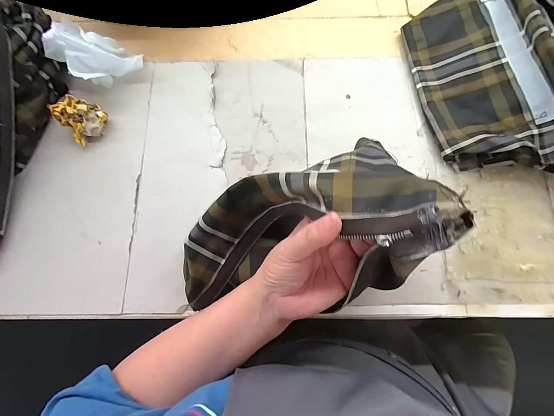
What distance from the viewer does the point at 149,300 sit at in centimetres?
34.2

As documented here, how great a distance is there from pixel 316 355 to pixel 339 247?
0.175m

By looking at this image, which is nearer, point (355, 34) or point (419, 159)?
point (419, 159)

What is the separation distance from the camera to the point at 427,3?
43.8 cm

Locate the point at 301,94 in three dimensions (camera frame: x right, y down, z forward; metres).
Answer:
(0.037, -0.172, 0.403)

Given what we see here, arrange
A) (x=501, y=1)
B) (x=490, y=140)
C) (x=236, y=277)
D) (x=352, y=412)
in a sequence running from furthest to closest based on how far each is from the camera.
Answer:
(x=501, y=1) > (x=490, y=140) > (x=236, y=277) > (x=352, y=412)

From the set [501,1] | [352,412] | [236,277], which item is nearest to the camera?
[352,412]

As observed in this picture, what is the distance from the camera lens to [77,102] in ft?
1.206

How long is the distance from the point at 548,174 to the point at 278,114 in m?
0.381

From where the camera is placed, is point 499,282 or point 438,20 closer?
point 499,282

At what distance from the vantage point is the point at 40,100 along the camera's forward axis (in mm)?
381

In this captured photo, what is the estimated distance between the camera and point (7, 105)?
0.345m

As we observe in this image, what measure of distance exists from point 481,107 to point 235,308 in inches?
16.52

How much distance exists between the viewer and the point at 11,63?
1.146 ft

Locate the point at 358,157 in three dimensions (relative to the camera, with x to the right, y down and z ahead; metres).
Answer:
(0.080, -0.049, 0.261)

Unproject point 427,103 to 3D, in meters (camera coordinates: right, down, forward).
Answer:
(0.218, -0.152, 0.386)

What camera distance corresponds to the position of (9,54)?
0.346 m

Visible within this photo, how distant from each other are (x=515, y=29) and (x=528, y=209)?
0.247 meters

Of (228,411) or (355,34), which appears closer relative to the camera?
(228,411)

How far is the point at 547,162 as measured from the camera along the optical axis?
337 mm

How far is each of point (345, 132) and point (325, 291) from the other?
0.800 ft

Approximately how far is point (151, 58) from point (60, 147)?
19.1cm

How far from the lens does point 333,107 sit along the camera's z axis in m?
0.396
